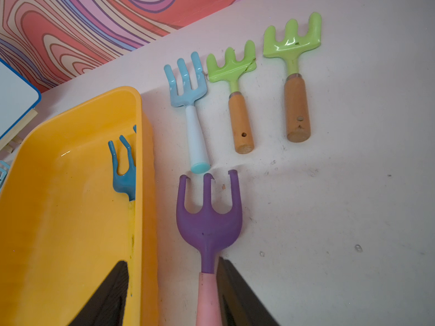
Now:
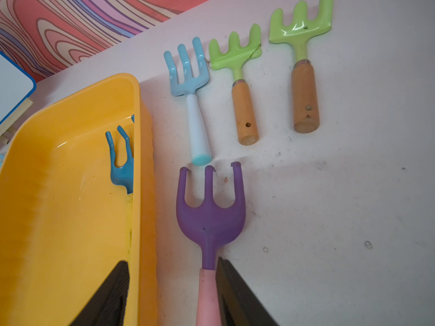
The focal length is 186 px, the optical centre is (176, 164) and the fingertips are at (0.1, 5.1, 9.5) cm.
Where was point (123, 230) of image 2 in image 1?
[126, 236]
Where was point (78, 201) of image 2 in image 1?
[81, 208]
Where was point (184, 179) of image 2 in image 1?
[184, 186]
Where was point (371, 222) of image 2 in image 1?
[360, 226]
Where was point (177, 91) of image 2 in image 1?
[177, 102]
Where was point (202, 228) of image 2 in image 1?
[201, 234]
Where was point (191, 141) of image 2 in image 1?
[190, 150]
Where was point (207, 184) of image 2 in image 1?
[205, 191]
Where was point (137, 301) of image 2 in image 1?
[140, 305]
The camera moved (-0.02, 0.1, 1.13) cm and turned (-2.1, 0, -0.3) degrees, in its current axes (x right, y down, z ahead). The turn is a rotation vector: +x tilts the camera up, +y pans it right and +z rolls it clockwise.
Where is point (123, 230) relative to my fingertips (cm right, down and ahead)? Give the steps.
Match in image 1: (126, 236)
Lens distortion: small
With the camera's turn undone = (126, 236) rotated by (2.1, 0, 0.3) degrees = (126, 228)
Parallax in x = 126 - 123 = 3 px, too small to triangulate
Depth ~ 24.0 cm
Right of the camera ~ -6.8 cm
Down from the camera ~ 7.9 cm
Offset = (right, down, depth) - fingertips = (-6.8, 7.9, 24.0) - (0.1, 5.1, 9.5) = (-6.9, 2.8, 14.5) cm
Between the fingers? no
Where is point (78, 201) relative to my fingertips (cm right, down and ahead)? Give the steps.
Match in image 1: (81, 208)
Lens distortion: small
With the camera's turn undone = (81, 208) rotated by (2.1, 0, 0.3) degrees = (82, 200)
Parallax in x = 82 - 78 = 4 px, too small to triangulate
Depth ~ 28.9 cm
Right of the camera ~ -15.2 cm
Down from the camera ~ 5.3 cm
Offset = (right, down, depth) - fingertips = (-15.2, 5.3, 28.9) - (0.1, 5.1, 9.5) = (-15.3, 0.2, 19.4) cm
Between the fingers? no
